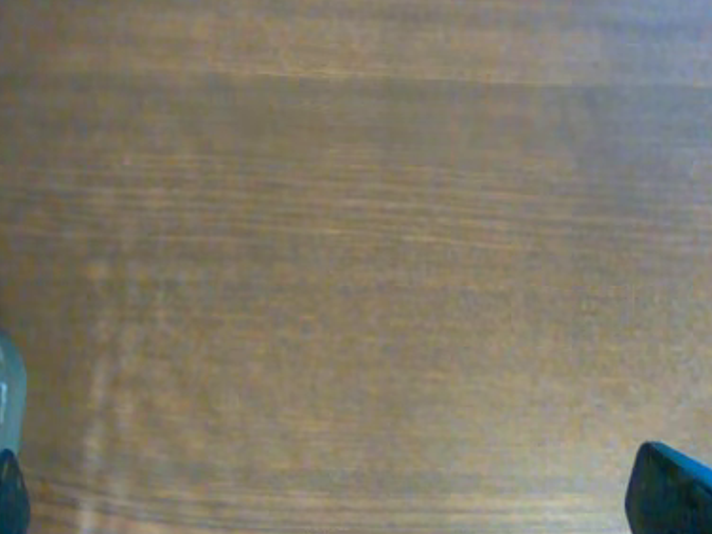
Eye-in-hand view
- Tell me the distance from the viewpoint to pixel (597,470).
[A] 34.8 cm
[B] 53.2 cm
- A
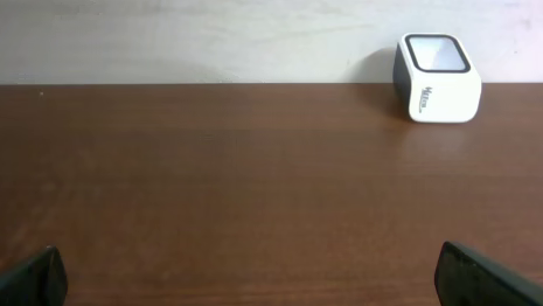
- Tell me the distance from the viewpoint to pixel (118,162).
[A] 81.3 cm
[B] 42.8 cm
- B
